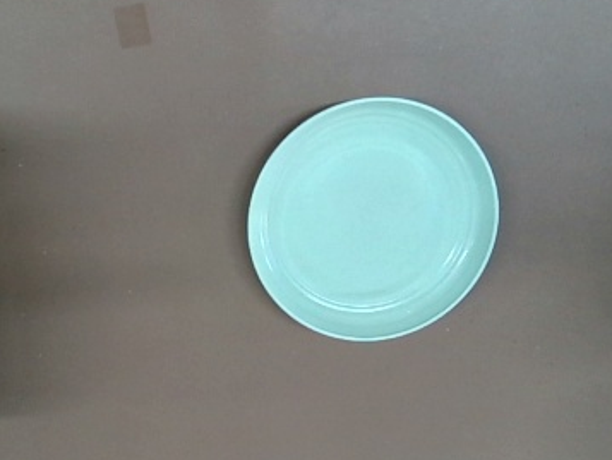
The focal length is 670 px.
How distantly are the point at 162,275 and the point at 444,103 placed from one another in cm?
26.7

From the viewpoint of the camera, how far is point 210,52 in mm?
508

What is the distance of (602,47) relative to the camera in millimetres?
548

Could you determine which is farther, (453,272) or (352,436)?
(352,436)

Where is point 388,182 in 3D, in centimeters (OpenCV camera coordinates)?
(6.4, -3.7, 54.7)

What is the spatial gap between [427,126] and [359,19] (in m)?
0.097

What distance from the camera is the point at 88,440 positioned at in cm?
58.3

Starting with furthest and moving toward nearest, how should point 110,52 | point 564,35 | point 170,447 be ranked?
1. point 170,447
2. point 564,35
3. point 110,52

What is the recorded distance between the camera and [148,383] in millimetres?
575

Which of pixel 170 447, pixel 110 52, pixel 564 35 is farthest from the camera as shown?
pixel 170 447

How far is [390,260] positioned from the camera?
0.564 m

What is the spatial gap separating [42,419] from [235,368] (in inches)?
7.22

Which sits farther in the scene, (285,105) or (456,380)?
(456,380)

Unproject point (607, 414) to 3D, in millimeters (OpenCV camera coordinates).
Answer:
(274, 170, 639)

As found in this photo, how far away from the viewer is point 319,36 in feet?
1.695

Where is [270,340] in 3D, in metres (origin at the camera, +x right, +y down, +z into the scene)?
(-0.033, 0.097, 0.579)

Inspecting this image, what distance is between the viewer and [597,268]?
23.56 inches

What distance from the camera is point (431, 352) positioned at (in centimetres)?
60.1

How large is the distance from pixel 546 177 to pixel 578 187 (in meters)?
0.030

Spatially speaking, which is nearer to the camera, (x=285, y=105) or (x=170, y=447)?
(x=285, y=105)

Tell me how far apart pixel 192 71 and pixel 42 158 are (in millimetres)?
139

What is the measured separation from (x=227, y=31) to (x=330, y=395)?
0.324 meters

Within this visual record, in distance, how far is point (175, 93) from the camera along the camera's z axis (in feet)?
1.683
